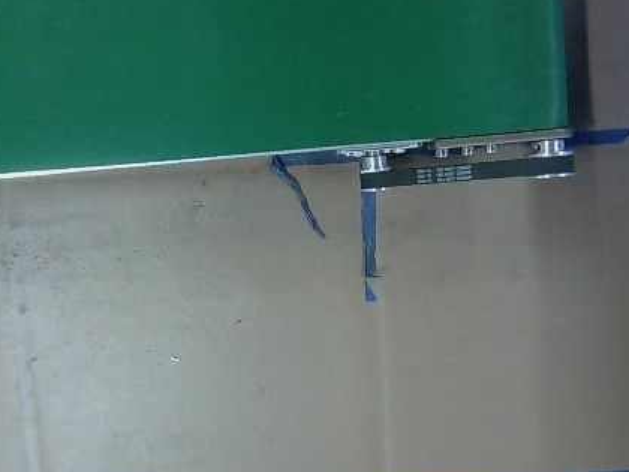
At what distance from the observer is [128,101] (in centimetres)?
39.9

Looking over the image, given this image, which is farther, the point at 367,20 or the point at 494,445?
the point at 494,445

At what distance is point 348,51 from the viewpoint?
0.40m

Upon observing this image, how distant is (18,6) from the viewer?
0.40 metres

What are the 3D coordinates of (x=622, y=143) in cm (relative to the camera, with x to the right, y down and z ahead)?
(20.6, -6.2, 47.0)

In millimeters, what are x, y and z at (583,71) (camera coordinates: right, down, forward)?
(178, -109, 465)

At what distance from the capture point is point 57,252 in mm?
477

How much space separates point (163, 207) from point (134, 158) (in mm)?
79

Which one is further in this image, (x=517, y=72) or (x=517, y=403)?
(x=517, y=403)

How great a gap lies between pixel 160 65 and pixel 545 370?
0.33 m

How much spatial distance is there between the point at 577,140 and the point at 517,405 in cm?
18.6

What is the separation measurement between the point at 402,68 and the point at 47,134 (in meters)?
0.21

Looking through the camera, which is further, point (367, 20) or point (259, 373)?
point (259, 373)

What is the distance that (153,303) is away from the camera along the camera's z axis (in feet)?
1.58

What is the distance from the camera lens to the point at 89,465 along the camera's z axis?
491 mm

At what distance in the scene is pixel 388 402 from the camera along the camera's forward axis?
486 mm

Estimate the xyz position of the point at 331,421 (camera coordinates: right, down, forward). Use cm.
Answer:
(1.2, 13.1, 48.8)

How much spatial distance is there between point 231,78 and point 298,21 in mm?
50

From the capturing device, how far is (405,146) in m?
0.40

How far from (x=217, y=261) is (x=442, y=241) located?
154mm

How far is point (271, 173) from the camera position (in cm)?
47.2
